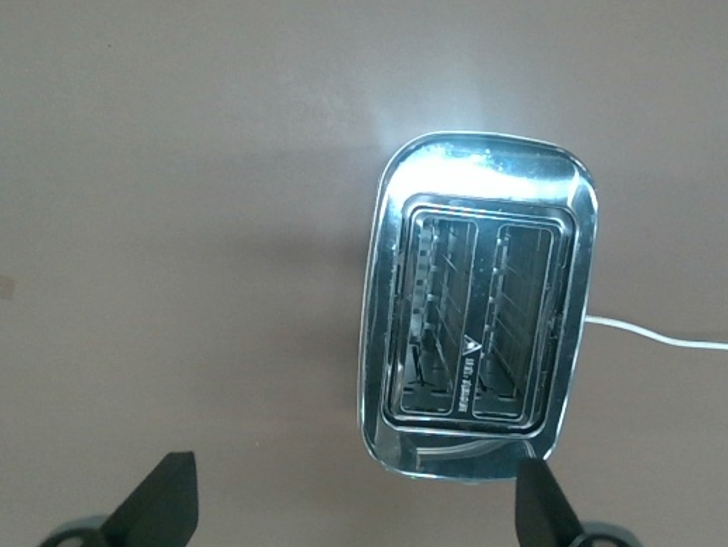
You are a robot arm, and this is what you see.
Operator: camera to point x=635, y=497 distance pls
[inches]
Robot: Roughly 23.6 inches.
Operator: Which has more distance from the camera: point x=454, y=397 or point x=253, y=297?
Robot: Point x=253, y=297.
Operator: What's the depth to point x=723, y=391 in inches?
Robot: It's roughly 22.6 inches from the lens.
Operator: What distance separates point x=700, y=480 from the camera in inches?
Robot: It's roughly 23.4 inches from the lens.
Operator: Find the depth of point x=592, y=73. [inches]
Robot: Roughly 20.4 inches from the viewpoint.
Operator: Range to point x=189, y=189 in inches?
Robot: 21.4 inches from the camera.
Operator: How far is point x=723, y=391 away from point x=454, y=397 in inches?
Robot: That's roughly 15.0 inches.
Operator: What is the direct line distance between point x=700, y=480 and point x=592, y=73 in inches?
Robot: Just about 18.4 inches.
